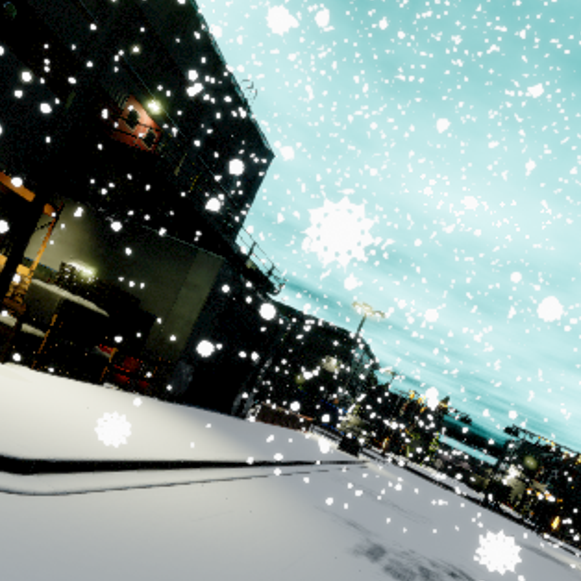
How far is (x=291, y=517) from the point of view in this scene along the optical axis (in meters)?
10.8

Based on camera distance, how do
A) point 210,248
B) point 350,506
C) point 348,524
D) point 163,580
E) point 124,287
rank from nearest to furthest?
point 163,580 < point 348,524 < point 350,506 < point 124,287 < point 210,248

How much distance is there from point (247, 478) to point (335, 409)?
209ft

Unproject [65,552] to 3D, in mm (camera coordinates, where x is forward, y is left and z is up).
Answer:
(4817, 2001, -2327)

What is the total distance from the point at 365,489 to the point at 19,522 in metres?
19.5

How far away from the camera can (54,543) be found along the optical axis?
16.1ft

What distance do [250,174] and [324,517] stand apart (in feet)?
91.2

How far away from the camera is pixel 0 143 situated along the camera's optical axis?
20.2 meters

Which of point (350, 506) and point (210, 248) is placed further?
point (210, 248)

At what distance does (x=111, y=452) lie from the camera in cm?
807

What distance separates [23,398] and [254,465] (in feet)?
22.7

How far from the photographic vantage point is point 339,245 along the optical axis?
1.16 meters

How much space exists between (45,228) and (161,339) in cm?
636

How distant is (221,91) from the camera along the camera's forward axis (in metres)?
31.1

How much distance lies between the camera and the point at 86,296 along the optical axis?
17643mm

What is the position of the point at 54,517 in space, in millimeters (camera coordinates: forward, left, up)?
(5506, 2375, -2281)

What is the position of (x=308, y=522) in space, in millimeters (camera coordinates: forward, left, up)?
(11023, -354, -4588)

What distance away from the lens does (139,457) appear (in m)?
8.58

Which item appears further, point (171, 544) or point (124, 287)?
point (124, 287)

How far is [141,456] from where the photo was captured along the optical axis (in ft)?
28.6

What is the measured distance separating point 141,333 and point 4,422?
1236cm

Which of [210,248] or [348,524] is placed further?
[210,248]

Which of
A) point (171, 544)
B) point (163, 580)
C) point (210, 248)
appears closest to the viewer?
point (163, 580)
